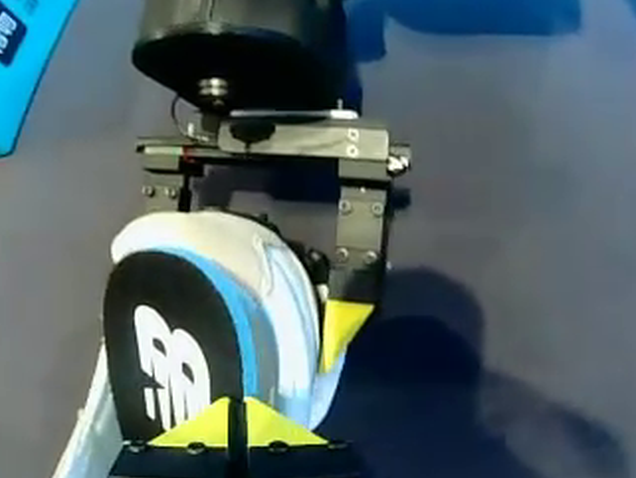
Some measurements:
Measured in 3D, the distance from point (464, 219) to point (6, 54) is forty-one centimetres.
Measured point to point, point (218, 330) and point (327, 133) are ten centimetres apart.
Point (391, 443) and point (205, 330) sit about fourteen centimetres from each other.
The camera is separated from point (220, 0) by eleven centimetres.
